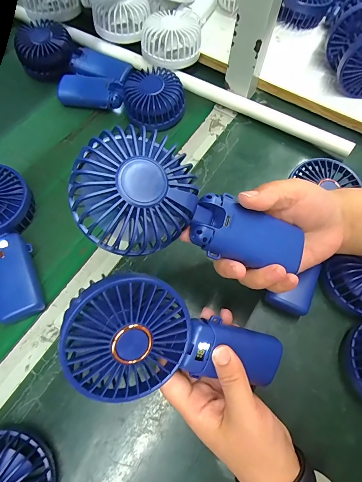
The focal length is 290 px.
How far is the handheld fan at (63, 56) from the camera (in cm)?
45.1
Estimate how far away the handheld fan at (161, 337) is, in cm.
23.1
